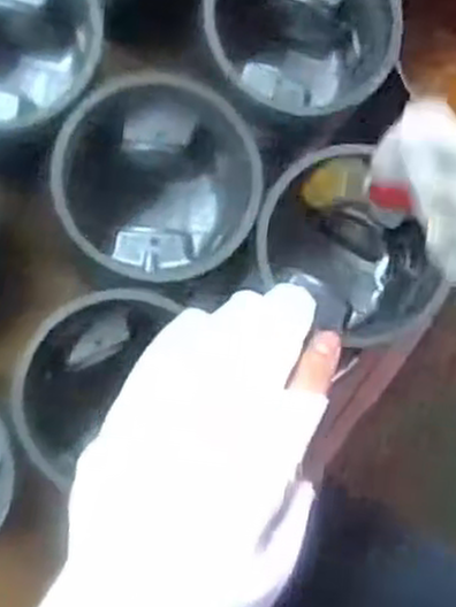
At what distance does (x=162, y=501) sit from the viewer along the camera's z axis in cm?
37.0

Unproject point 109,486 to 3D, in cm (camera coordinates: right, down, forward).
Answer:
(-4.9, 7.5, 37.6)

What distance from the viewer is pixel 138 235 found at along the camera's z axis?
42.2 centimetres

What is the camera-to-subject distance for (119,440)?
1.237ft

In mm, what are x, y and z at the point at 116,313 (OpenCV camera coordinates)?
(-50, 4, 411)

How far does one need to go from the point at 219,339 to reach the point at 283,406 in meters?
0.041

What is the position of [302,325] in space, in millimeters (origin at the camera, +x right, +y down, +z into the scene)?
(32, 10, 393)

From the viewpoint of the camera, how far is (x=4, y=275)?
500 millimetres

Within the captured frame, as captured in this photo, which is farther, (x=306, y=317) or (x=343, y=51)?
(x=343, y=51)

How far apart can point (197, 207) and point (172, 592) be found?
198 millimetres

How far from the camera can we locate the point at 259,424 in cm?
37.1

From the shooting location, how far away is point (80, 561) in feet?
1.225

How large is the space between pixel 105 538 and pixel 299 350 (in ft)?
0.366

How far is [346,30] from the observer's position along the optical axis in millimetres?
477

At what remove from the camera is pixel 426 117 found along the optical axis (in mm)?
275

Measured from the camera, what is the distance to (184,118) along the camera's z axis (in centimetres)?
42.4

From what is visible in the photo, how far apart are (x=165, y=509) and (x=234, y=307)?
90 mm

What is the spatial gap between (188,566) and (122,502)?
38 millimetres

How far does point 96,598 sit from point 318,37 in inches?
11.79
